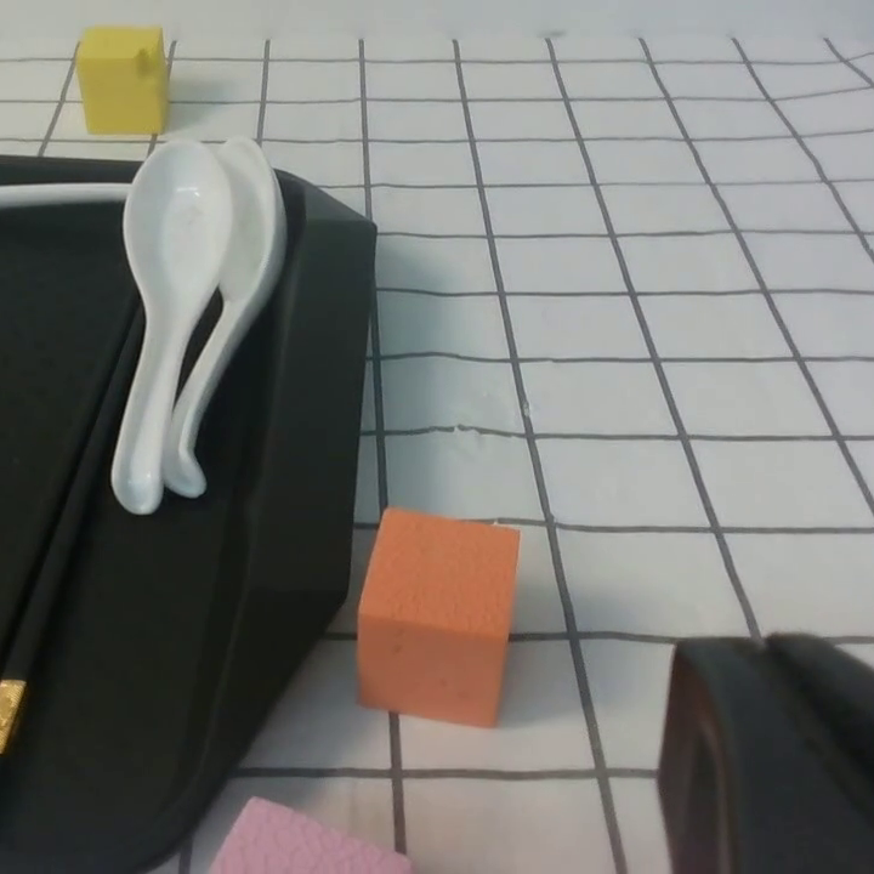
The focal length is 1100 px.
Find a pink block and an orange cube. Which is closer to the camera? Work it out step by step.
Pink block: at (274, 839), depth ≈ 20.6 cm
Orange cube: at (437, 602), depth ≈ 24.2 cm
Depths: 20.6 < 24.2
Closer: pink block
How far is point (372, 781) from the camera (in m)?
0.248
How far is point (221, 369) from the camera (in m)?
0.333
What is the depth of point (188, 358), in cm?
34.5
